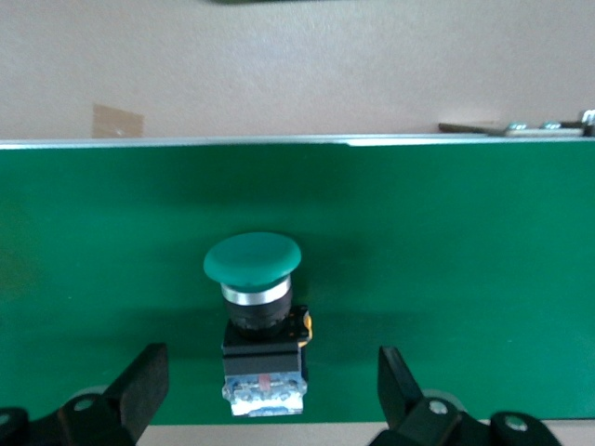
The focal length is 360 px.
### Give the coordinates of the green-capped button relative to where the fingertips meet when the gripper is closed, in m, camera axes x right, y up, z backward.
(-0.008, 0.045, 0.021)

